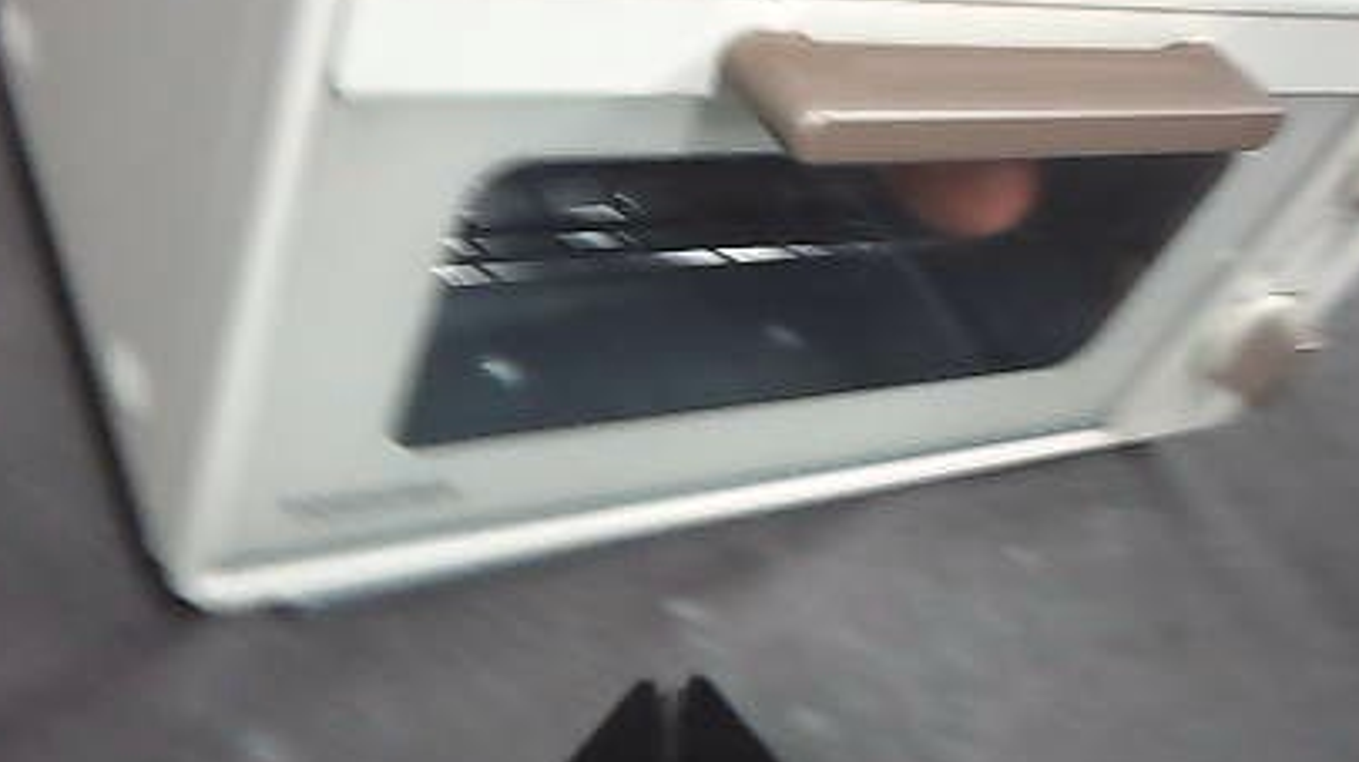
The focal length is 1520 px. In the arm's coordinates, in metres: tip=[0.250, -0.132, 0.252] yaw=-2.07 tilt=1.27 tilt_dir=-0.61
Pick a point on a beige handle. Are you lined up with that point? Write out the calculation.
Beige handle: pixel (1004, 95)
Going straight down, the gripper lands: below the picture
Offset right in the picture ≈ 0.076 m
Offset up in the picture ≈ 0.188 m
Picture right, in the arm's axes = (cos(yaw), sin(yaw)) = (cos(-2.07), sin(-2.07)) = (-0.479, -0.878)
Picture up, in the arm's axes = (-sin(yaw), cos(yaw)) = (0.878, -0.479)
Move = offset right × picture right + offset up × picture up = 0.076 × (-0.479, -0.878) + 0.188 × (0.878, -0.479) = (0.129, -0.157) m
Goal = tip + move = (0.250, -0.132) + (0.129, -0.157) = (0.379, -0.289) m
Length of the move = √(0.129² + (-0.157)²) = 0.203 m
Lined up (within 0.02 m)? 0.203 ≥ 0.02, so no
